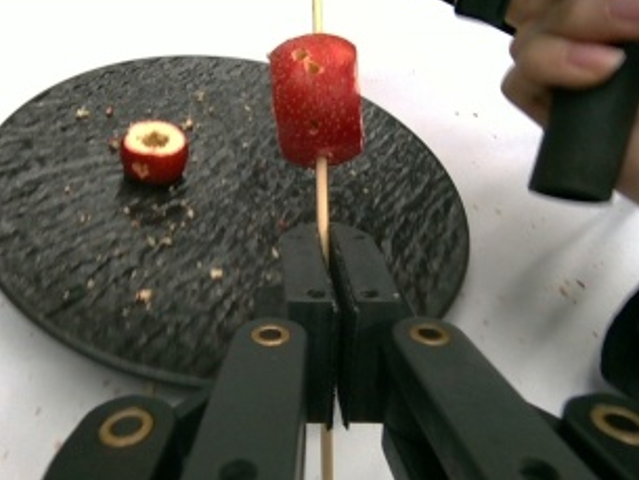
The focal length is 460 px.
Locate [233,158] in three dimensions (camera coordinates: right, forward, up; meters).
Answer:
(-0.044, 0.225, 0.041)

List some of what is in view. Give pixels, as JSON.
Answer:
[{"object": "skewer", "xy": [319, 202]}]

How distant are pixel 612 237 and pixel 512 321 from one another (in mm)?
107

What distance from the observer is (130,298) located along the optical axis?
150 mm

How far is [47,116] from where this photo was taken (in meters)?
0.197

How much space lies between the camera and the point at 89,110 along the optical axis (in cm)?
21.2

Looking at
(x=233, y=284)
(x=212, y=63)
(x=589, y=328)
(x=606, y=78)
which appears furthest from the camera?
(x=212, y=63)

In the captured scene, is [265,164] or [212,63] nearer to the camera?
[265,164]

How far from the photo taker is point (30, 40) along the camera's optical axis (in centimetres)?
27.3

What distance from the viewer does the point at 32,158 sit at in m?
0.179

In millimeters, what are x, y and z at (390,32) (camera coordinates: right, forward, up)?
(63, 418, 188)

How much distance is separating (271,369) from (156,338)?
0.294ft

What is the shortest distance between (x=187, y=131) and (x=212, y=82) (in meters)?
0.043

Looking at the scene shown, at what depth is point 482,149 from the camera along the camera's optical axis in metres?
0.306

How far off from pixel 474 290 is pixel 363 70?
0.209 meters

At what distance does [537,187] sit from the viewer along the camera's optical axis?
15.2 centimetres

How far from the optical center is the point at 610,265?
0.251 meters

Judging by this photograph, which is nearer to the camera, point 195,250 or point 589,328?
point 195,250
